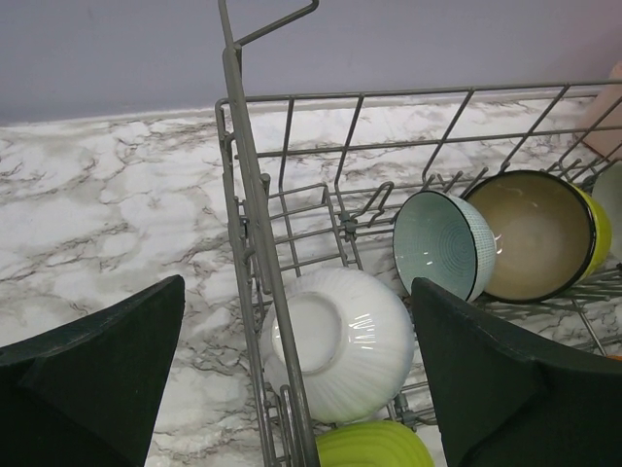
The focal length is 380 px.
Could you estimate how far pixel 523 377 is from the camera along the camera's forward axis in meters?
0.070

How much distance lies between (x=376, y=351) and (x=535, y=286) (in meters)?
0.190

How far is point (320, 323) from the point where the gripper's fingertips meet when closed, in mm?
112

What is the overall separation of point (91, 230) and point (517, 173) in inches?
17.34

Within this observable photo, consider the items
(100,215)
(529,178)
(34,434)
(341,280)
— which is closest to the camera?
(34,434)

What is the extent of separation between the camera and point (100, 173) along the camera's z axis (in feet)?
1.466

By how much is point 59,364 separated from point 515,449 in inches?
3.65

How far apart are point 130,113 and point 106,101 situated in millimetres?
31

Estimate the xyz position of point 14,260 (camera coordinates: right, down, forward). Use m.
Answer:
(-0.303, 0.022, 0.380)

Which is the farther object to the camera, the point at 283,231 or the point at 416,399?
the point at 283,231

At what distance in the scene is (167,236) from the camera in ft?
1.365

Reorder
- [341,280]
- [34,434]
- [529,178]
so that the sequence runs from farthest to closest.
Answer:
[529,178] > [341,280] > [34,434]

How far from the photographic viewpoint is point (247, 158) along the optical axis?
17.9cm

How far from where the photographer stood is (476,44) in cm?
54.2

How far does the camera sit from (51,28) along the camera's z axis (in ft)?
1.328

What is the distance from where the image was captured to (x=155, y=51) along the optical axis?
0.450 meters

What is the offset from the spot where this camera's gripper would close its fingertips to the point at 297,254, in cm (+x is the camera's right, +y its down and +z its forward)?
(-1.1, -0.1, 27.7)

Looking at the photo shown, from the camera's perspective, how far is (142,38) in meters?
0.435

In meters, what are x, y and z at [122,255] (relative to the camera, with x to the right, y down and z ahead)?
(-0.201, 0.018, 0.398)

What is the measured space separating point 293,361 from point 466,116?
0.555 metres

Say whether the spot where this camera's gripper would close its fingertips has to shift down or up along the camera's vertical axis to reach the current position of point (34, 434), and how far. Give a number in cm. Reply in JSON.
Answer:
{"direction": "down", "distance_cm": 1.8}

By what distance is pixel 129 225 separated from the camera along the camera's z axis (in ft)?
1.368

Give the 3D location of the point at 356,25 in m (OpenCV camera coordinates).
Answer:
(0.053, -0.269, 0.479)

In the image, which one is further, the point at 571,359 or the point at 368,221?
the point at 368,221

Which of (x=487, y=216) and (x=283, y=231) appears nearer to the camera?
(x=487, y=216)

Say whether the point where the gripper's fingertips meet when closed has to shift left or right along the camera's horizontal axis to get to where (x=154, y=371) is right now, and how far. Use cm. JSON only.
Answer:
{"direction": "left", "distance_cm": 4.4}

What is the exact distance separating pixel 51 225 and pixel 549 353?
467 mm
